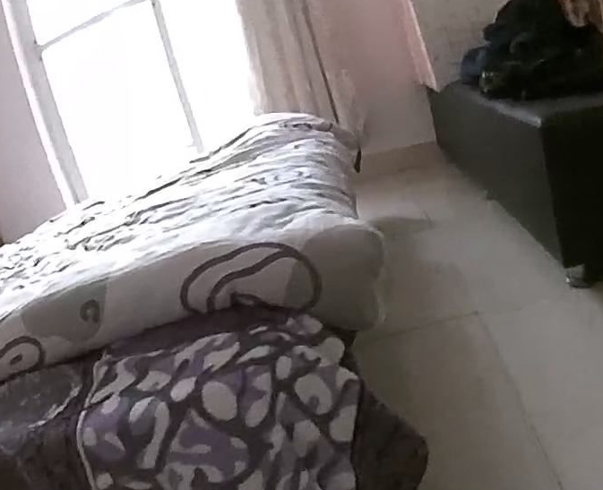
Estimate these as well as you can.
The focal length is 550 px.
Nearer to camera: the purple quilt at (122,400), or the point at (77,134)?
purple quilt at (122,400)
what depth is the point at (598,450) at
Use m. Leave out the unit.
0.655
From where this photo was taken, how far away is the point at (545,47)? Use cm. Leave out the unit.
123.3
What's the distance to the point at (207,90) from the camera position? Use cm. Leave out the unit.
247.2
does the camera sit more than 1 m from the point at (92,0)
yes
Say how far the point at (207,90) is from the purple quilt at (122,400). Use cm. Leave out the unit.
215.7
